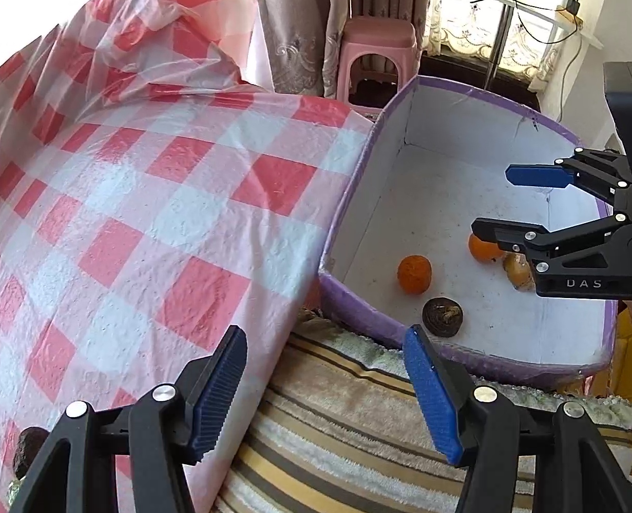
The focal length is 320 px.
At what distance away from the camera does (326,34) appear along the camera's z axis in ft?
3.011

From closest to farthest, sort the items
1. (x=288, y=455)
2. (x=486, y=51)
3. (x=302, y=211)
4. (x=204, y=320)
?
(x=288, y=455), (x=204, y=320), (x=302, y=211), (x=486, y=51)

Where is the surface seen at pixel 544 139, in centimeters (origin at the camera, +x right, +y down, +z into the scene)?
(30.1, -15.4, 31.7)

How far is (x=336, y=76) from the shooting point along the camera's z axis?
1.089 meters

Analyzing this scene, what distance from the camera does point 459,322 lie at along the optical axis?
280 millimetres

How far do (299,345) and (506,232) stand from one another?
16.3 cm

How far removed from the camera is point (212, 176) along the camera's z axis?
26.6 cm

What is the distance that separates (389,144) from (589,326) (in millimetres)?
294

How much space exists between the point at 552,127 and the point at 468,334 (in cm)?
28.7

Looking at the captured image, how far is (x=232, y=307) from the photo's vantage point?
0.673 ft

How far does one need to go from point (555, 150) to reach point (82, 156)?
2.030 feet

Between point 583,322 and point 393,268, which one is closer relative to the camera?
point 583,322

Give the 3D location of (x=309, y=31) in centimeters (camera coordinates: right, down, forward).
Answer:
(-2.7, -78.4, 90.1)

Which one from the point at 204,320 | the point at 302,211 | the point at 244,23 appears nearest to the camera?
the point at 204,320

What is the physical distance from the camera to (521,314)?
29.4cm

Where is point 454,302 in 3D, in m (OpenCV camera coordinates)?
(0.136, 0.046, 0.288)

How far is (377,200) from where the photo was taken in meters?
0.372

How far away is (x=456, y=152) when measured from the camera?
0.403 meters

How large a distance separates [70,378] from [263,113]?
31.1cm

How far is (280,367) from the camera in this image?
0.682 feet

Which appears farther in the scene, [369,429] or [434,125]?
[434,125]

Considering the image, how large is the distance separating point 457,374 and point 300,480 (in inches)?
4.70
